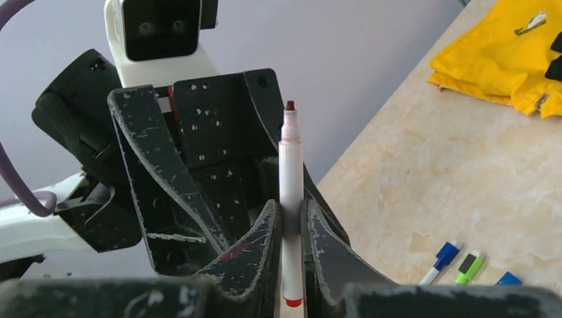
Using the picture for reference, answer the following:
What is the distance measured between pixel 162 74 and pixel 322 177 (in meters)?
0.63

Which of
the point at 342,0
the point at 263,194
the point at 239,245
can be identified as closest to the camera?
the point at 239,245

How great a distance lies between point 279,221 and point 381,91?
730mm

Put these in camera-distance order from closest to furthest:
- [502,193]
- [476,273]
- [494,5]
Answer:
[476,273]
[502,193]
[494,5]

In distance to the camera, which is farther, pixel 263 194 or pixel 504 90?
pixel 504 90

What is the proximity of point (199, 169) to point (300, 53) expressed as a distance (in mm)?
577

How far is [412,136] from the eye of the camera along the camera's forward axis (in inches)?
23.89

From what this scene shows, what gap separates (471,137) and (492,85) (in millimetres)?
74

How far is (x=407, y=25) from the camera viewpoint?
76.7 centimetres

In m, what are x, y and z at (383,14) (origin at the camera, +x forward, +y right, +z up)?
(0.751, 0.214, 0.301)

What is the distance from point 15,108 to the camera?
668 millimetres

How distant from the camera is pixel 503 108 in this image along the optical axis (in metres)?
0.48

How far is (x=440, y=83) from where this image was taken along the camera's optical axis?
59.5 cm

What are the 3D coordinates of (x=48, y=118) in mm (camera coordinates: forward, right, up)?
(274, -166, 29)

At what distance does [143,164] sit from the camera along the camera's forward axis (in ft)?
0.64

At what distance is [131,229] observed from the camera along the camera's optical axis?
0.32 meters

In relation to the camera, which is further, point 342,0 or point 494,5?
point 342,0

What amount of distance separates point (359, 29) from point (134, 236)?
0.61m

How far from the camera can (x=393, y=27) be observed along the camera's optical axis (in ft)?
2.50

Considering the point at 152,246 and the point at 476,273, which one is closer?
the point at 152,246

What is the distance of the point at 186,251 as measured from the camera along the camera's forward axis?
0.20m

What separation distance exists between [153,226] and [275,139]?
0.258 feet

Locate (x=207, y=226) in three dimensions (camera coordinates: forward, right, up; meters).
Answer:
(0.162, -0.031, -0.029)
